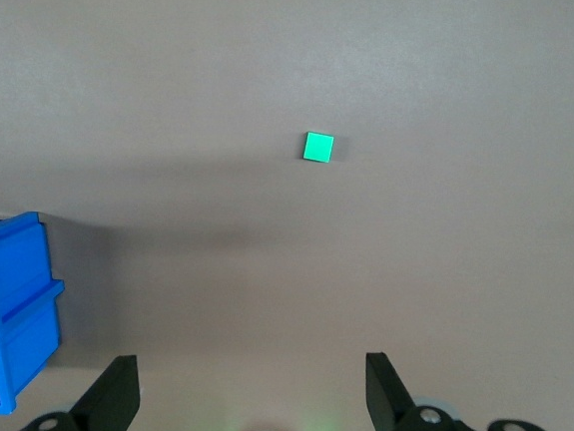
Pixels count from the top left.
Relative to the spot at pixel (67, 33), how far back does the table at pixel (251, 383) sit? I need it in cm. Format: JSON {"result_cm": 13.8}
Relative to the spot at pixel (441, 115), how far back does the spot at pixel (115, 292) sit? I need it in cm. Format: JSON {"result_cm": 9.1}
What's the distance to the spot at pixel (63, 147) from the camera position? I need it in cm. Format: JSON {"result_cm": 56.5}
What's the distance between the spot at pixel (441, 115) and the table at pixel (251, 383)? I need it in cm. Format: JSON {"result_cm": 52.4}
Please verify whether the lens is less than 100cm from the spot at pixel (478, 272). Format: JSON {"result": true}
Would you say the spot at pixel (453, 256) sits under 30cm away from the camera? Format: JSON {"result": false}
